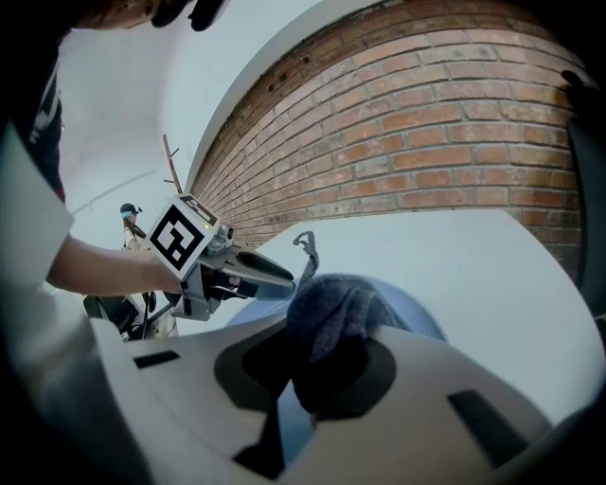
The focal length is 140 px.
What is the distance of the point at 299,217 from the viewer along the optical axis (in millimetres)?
691

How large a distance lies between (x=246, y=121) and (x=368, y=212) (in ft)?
2.463

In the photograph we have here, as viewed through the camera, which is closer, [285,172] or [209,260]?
[209,260]

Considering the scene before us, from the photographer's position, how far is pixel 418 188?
349 mm

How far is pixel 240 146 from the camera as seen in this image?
2.250 ft

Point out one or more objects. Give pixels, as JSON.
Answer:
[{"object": "dark cloth", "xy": [331, 308]}]

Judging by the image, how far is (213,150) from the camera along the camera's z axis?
86.3 cm

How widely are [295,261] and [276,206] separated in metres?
0.487

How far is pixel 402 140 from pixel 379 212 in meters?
0.240

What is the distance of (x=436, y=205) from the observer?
1.096 ft

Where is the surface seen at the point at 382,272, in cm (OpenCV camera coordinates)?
(12.6, 5.3, 22.4)

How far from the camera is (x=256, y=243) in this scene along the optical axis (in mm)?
1105

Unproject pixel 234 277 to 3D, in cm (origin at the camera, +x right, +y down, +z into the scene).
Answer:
(-8.8, 4.3, 15.6)

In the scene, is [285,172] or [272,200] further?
[272,200]

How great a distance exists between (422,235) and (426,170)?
0.210m

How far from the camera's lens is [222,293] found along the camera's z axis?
6.66 inches

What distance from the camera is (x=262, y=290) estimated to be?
0.174m

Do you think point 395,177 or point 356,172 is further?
point 356,172
